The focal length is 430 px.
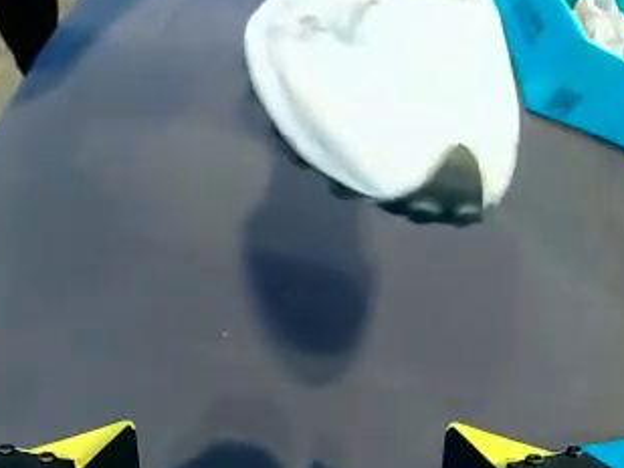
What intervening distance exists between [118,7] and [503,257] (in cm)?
58.4

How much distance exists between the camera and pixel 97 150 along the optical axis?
38.9cm

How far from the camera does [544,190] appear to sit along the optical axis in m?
0.442

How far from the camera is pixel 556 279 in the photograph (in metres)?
0.394

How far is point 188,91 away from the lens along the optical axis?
43.3cm

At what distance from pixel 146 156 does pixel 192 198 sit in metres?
0.071

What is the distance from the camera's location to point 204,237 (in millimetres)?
363

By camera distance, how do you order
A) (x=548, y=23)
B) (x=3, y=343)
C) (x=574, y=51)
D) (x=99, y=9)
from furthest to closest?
1. (x=99, y=9)
2. (x=548, y=23)
3. (x=574, y=51)
4. (x=3, y=343)

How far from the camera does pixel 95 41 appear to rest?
460 mm

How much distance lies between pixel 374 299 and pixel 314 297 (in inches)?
2.07

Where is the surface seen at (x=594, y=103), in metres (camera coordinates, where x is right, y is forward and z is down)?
(0.372, 0.453, -0.181)

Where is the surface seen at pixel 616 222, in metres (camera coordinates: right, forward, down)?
(0.391, 0.445, -0.025)

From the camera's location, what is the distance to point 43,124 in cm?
39.7

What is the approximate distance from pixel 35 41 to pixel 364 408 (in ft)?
3.456

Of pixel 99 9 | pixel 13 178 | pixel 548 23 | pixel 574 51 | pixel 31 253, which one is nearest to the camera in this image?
pixel 31 253

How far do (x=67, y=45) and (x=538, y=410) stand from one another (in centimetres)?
68.4

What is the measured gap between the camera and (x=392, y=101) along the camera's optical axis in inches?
5.00

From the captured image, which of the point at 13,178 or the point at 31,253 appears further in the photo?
the point at 13,178

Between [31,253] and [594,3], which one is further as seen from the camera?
[594,3]

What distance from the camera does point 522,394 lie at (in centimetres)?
33.8

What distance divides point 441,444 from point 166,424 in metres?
0.225

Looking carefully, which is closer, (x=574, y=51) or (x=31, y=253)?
(x=31, y=253)

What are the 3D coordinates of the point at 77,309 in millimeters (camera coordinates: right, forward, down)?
(-200, 320, 61)
